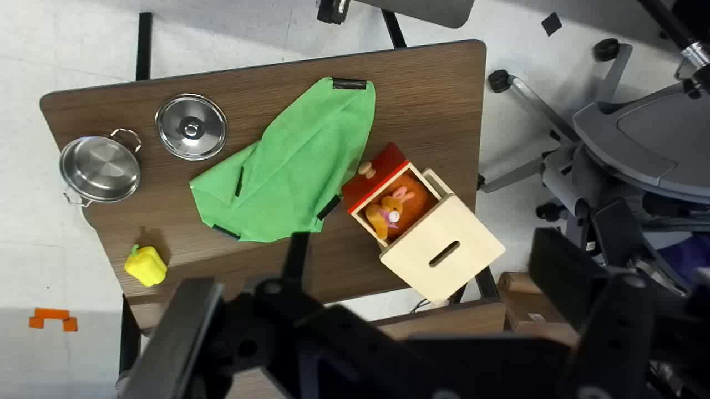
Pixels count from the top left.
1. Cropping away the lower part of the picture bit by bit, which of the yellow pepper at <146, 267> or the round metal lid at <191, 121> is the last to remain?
the round metal lid
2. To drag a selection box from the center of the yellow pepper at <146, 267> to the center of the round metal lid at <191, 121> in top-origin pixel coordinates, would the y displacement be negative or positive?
negative
